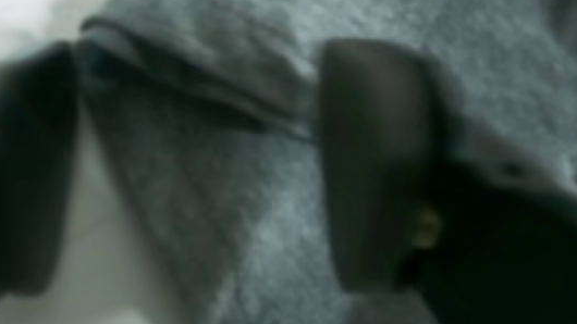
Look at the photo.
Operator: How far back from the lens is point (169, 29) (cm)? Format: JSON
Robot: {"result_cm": 11.1}
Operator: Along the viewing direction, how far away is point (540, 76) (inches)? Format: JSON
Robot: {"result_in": 6.7}
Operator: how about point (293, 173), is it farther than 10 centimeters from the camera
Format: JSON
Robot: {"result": true}
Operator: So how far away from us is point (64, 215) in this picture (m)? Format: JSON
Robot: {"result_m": 0.109}
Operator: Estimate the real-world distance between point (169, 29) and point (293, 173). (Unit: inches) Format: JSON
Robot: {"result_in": 1.7}
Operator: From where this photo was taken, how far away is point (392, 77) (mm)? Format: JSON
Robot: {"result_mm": 88}
